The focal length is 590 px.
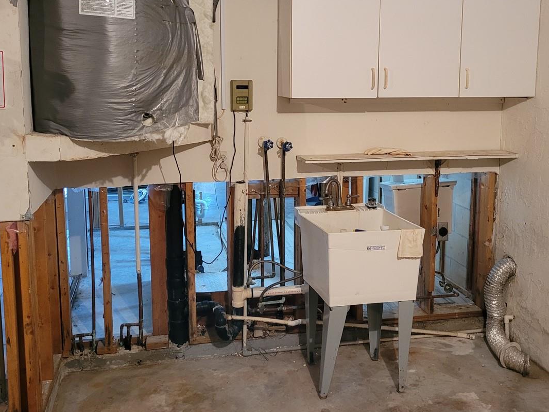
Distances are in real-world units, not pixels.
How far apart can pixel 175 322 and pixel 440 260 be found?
1905mm

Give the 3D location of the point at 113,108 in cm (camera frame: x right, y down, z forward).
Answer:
(-64, -39, 236)

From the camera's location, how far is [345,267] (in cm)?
279

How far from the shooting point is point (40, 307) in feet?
9.17

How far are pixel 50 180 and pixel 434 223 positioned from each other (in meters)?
2.24

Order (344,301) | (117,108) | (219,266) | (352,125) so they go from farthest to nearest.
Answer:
(219,266) → (352,125) → (344,301) → (117,108)

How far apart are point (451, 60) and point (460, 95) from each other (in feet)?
0.65

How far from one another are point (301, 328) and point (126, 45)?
2018mm

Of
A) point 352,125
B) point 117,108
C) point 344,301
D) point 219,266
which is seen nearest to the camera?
point 117,108

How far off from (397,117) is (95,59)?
184cm

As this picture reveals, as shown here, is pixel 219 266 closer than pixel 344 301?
No

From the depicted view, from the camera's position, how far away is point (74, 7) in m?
2.28

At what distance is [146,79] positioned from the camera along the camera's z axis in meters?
2.39

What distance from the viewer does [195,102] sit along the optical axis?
2596mm

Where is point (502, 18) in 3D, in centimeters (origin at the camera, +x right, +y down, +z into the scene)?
(125, -102, 313)

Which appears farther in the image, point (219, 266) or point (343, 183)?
point (219, 266)

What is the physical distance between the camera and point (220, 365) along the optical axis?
3.34 meters

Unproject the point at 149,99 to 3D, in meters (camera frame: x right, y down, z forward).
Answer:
(-0.51, -0.44, 2.42)

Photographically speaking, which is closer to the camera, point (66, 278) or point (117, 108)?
point (117, 108)

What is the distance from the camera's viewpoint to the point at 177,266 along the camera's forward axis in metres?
3.31

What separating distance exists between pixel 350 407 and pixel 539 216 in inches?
59.0

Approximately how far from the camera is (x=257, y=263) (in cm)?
336

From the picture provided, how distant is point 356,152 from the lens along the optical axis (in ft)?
11.2
